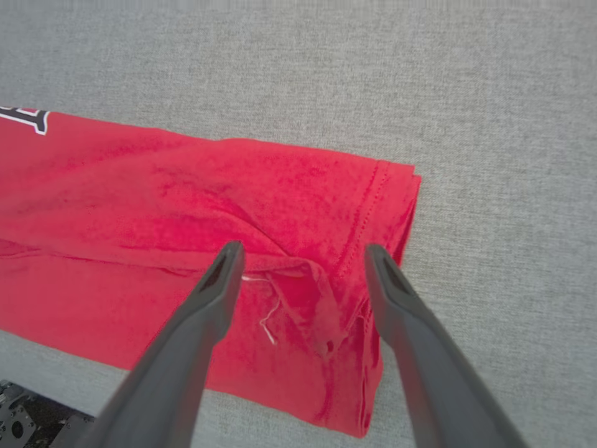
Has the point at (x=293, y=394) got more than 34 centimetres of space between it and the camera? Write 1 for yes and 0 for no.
0
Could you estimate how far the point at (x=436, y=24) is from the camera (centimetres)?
15.6
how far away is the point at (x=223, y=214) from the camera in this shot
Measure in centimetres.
15.9
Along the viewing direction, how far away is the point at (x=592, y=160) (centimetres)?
13.7
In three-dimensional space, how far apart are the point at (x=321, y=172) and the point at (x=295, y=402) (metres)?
0.114
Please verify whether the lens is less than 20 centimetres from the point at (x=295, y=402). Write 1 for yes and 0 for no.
1
